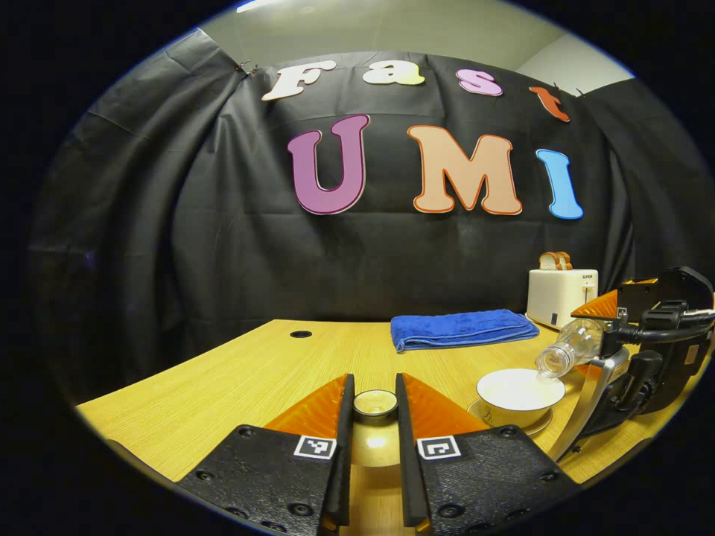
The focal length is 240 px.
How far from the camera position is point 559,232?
1.780 feet

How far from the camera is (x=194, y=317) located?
53.9cm

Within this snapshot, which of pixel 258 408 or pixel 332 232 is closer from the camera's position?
pixel 258 408

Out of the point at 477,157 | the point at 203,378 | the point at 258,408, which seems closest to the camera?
the point at 258,408

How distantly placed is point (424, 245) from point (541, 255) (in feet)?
1.239

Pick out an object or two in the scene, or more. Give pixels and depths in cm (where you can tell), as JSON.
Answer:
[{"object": "desk", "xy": [243, 380], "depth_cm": 27.8}, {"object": "lid", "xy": [375, 403]}, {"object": "teacup", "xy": [520, 388], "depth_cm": 14.6}]

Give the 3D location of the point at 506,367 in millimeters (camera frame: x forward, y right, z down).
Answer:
(293, 234, 180)

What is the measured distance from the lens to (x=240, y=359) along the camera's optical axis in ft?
1.165

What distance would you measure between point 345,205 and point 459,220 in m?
0.314

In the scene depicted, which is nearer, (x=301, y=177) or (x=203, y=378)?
(x=203, y=378)

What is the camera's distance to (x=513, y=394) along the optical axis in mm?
142

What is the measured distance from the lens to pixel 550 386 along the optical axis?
5.21 inches

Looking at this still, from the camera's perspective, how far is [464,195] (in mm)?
588

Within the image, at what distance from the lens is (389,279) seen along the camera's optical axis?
2.124 ft

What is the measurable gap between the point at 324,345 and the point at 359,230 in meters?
0.357

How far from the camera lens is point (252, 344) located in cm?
44.4

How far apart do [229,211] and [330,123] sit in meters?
0.435

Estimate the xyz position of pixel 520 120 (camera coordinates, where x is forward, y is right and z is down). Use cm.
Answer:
(53.1, 55.7, -59.8)
